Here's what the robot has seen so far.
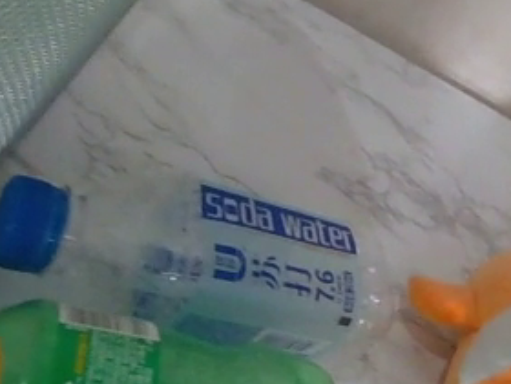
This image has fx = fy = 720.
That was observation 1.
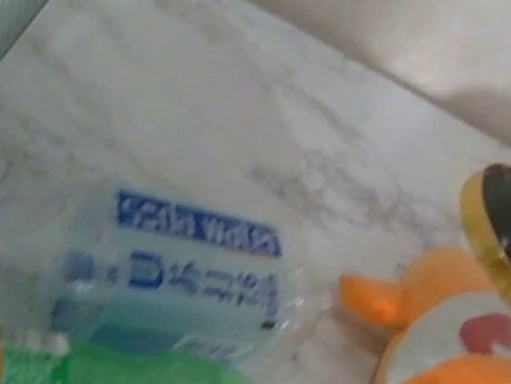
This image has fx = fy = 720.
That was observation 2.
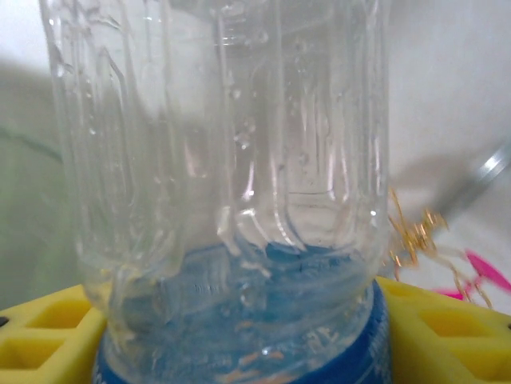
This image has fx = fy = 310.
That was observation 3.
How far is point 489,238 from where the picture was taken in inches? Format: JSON {"estimate_in": 26.2}
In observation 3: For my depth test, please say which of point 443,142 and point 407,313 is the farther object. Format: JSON {"estimate": "point 443,142"}
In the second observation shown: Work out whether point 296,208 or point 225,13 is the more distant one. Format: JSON {"estimate": "point 225,13"}
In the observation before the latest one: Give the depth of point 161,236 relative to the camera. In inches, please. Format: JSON {"estimate_in": 11.1}
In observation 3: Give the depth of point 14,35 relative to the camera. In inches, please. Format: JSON {"estimate_in": 11.4}
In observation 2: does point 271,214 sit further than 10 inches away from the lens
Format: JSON {"estimate": true}
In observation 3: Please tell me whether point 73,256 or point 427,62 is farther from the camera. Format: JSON {"estimate": "point 427,62"}
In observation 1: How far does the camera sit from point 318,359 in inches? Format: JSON {"estimate_in": 13.6}
